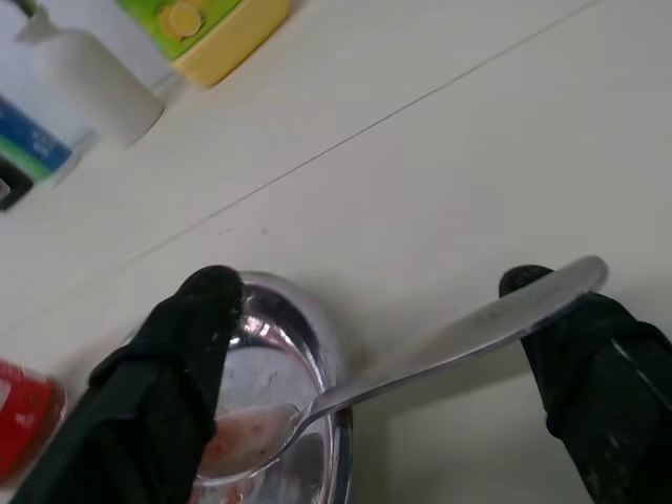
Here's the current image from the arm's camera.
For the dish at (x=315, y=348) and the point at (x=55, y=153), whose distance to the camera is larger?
point at (x=55, y=153)
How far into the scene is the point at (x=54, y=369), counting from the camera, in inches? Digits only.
10.4
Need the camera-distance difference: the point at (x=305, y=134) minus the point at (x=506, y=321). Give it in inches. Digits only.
7.4
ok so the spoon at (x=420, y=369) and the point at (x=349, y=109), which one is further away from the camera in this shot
point at (x=349, y=109)
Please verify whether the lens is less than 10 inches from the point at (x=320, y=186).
yes
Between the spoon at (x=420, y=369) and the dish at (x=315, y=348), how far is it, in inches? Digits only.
1.7
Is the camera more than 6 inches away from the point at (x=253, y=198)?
yes
